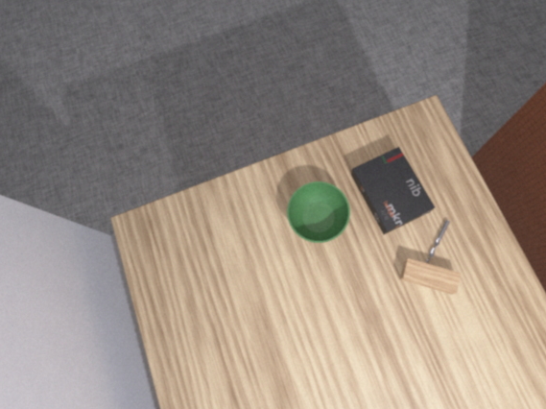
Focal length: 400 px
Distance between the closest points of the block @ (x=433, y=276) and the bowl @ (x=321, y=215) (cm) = 10.6
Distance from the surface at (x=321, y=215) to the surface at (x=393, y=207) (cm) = 11.9
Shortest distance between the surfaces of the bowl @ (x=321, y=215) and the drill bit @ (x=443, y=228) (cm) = 14.0
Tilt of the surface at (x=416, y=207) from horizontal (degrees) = 0
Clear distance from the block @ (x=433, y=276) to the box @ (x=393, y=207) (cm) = 5.1
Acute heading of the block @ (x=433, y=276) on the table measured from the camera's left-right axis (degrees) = 18
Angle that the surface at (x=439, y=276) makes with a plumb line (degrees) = 90
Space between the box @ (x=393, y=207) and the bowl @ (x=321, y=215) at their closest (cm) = 3.4
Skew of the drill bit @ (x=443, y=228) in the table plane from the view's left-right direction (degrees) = 59
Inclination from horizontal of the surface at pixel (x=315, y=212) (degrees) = 0
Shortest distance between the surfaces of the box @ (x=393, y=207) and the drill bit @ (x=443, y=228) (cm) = 2.7
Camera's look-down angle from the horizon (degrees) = 74
